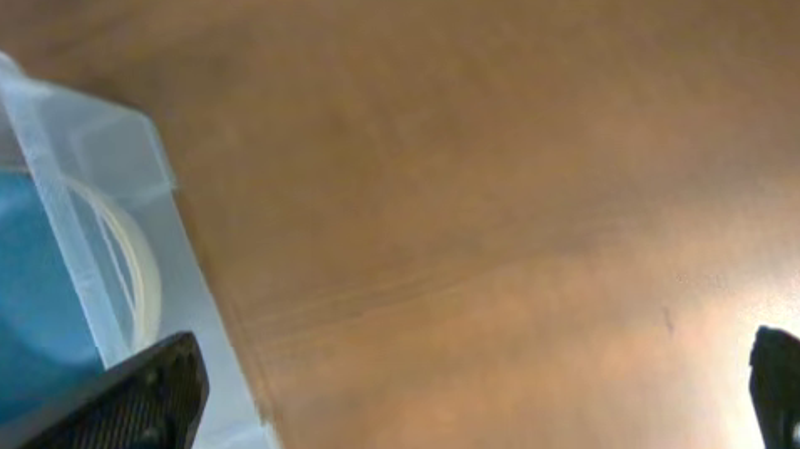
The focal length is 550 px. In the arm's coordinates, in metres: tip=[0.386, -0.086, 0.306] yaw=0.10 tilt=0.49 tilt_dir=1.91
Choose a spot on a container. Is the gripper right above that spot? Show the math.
Container: at (19, 123)
Going straight down, the gripper lands at: (519, 230)
Gap right in the image ~ -0.283 m
Gap up in the image ~ 0.068 m
Image right, in the arm's axes = (cos(yaw), sin(yaw)) = (cos(0.10), sin(0.10)) = (0.995, 0.100)
Image up, in the arm's axes = (-sin(yaw), cos(yaw)) = (-0.100, 0.995)
Move = gap right * image right + gap up * image up = -0.283 * (0.995, 0.100) + 0.068 * (-0.100, 0.995) = (-0.288, 0.039) m
New position = tip + move = (0.386, -0.086) + (-0.288, 0.039) = (0.098, -0.047) m
Length of the move = sqrt((-0.288)**2 + 0.039**2) = 0.291 m
Lined up (within 0.02 m)? 0.291 >= 0.02, so no
